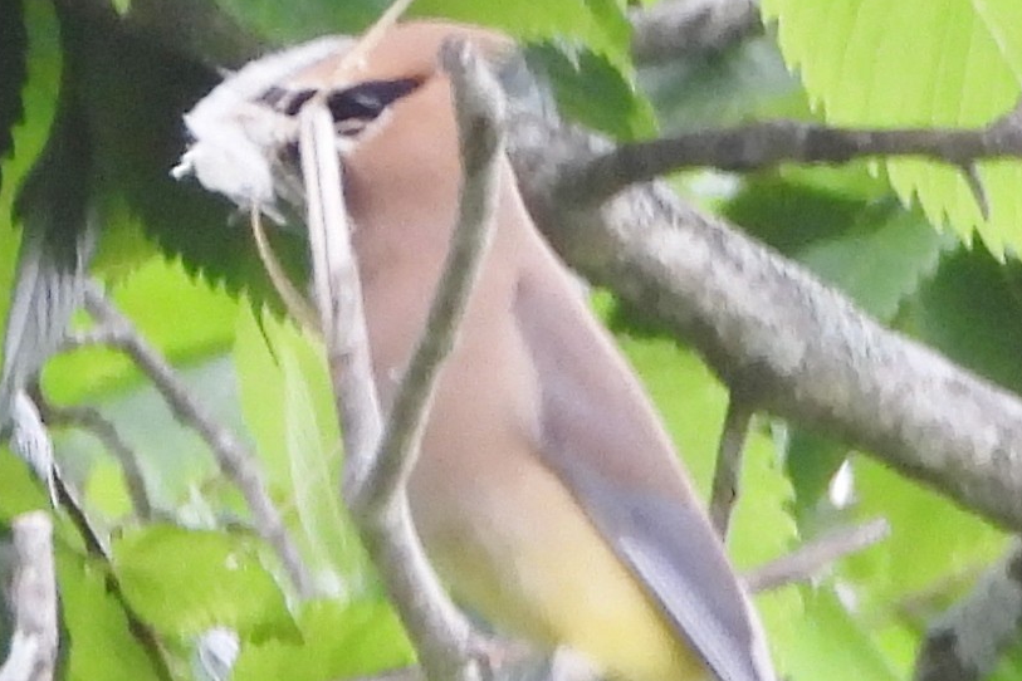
Measured in 3D, the distance from the cedar waxwing located at <543, 439> to the broad green leaf located at <299, 442> is 7.6 cm.
Seen from the camera, the broad green leaf located at <299, 442> lies at a depth of 50.2 cm.
The cedar waxwing lies at roughly 43.7 cm from the camera.
Looking through the camera, the spot at <666, 225> is about 44.1 cm away.
